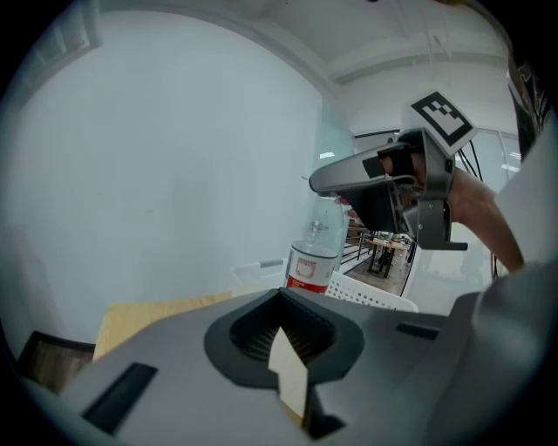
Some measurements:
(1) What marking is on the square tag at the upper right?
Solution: It has a black-and-white blocky pattern, like a printed tracking marker.
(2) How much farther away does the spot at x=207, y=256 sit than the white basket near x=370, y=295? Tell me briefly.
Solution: Around 42.7 centimeters, I think.
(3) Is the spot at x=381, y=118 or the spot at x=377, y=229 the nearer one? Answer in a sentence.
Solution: That would be the spot at x=377, y=229.
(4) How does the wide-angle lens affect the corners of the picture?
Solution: They are dark and curved
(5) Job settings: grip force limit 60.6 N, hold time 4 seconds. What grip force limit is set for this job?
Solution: 60.6 N
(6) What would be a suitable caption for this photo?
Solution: A hand-held gripper with a black-and-white marker is positioned by a clear bottle near a white wall.
